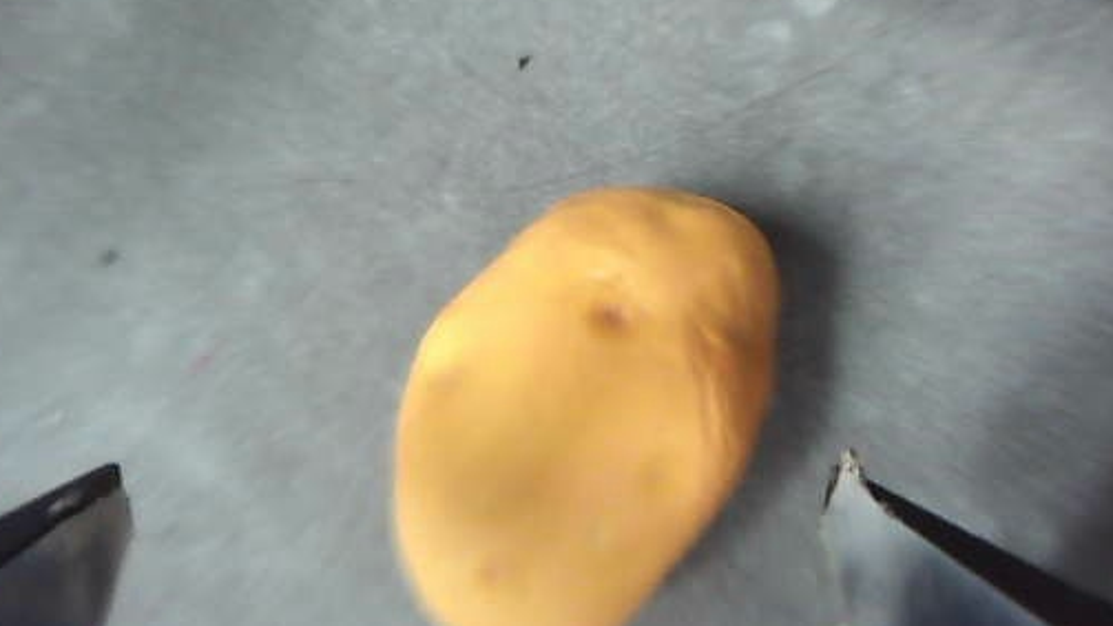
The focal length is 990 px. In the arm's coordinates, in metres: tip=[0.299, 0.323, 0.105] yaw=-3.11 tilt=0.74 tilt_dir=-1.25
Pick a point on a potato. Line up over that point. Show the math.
Potato: at (589, 414)
Where the gripper would land: (533, 524)
Gap right in the picture ≈ 0.011 m
Gap up in the picture ≈ 0.018 m
Picture right, in the arm's axes = (cos(yaw), sin(yaw)) = (cos(-3.11), sin(-3.11)) = (-1.000, -0.032)
Picture up, in the arm's axes = (-sin(yaw), cos(yaw)) = (0.032, -1.000)
Move = gap right * picture right + gap up * picture up = 0.011 * (-1.000, -0.032) + 0.018 * (0.032, -1.000) = (-0.010, -0.018) m
New position = tip + move = (0.299, 0.323) + (-0.010, -0.018) = (0.289, 0.305) m
Distance to move = sqrt((-0.010)^2 + (-0.018)^2) = 0.021 m
Lined up before moving (within 0.02 m)? 0.021 >= 0.02, so no
